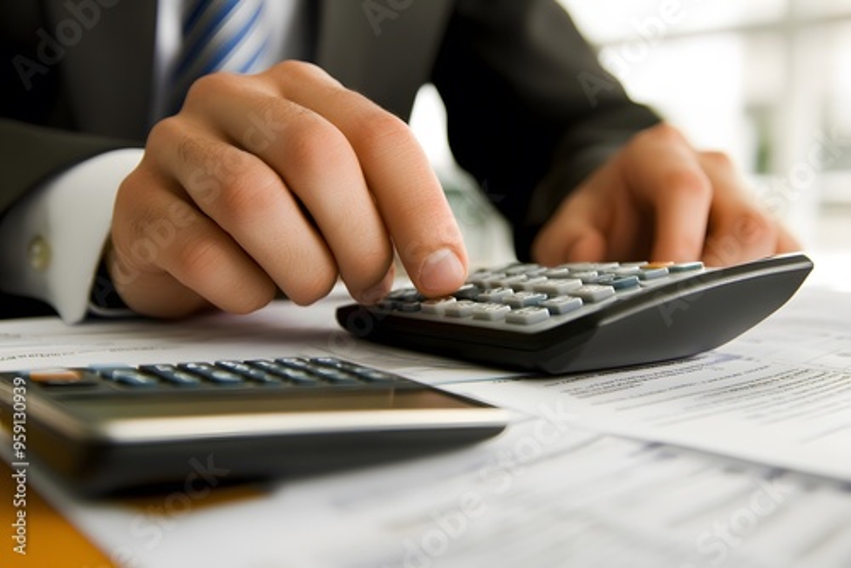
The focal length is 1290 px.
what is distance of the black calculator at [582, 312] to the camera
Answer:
approximately 354 mm
